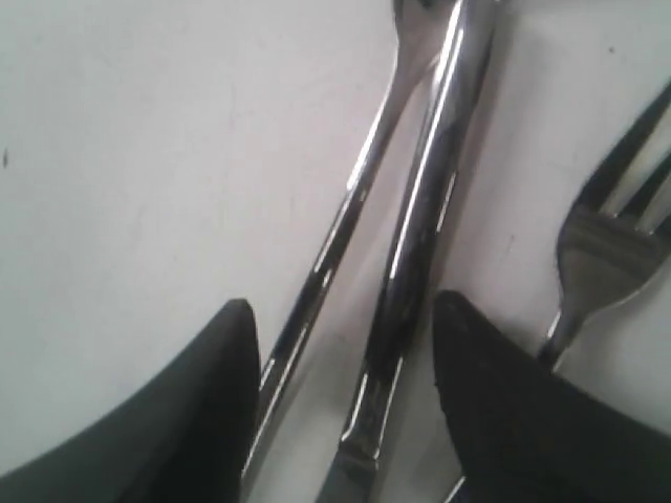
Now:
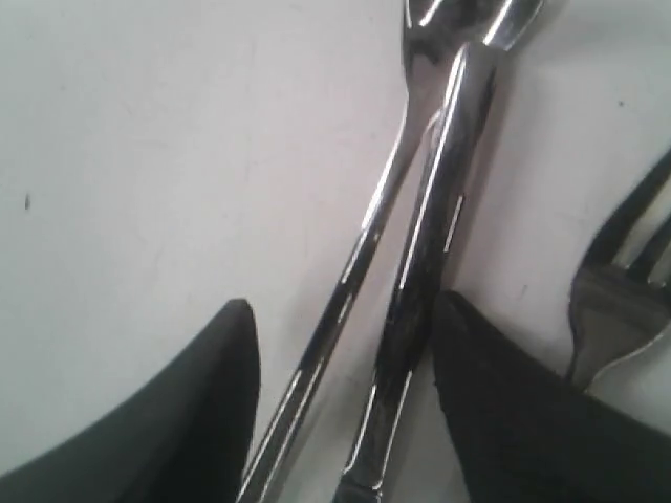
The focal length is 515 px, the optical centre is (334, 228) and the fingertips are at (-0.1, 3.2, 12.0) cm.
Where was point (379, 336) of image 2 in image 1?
[371, 305]
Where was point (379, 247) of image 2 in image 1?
[365, 206]
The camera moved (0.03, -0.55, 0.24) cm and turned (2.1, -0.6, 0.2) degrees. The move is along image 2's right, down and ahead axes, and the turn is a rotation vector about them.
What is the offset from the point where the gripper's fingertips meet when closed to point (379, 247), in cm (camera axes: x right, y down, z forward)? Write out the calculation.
In image 1: (365, 206)
Lens distortion: small
Without the rotation = (365, 206) rotated by (-2.1, 0.6, -0.2) degrees = (370, 225)
Disparity in y = 225 − 247 = -22 px
Pixels from centre = 225 − 228 = -3 px
Depth = (focal length × move down − pixels from centre × move ahead) ÷ disparity = (515 × (-0.55) − (-3) × 0.24) ÷ (-22) = (-283.25 − (-0.72)) ÷ (-22) = -282.53 ÷ (-22) = 12.8 cm
Right of the camera = (x − centre x) × depth ÷ focal length = (379 − 334) × 12.8 ÷ 515 = 1.1 cm
Down from the camera = (y − centre y) × depth ÷ focal length = (247 − 228) × 12.8 ÷ 515 = 0.5 cm
From the fingertips = (right, down, depth) − fingertips = (1.1, 0.5, 12.8) − (-0.1, 3.2, 12.0) = (1.2, -2.7, 0.8) cm
If I closed now, would that point be between the fingertips? no
